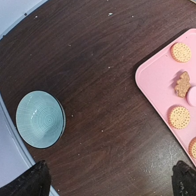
Prompt: lateral offset of the teal bowl at column 40, row 119 from the gripper fingers?
Response: 15.0 cm left

Prompt: What is the current distance between the fingertips and the pink tray at column 159, row 80?
Response: 24.7 cm

Prompt: How far away along the pointing direction is the teal bowl at column 40, row 119 from the gripper fingertips?
Response: 17.9 cm

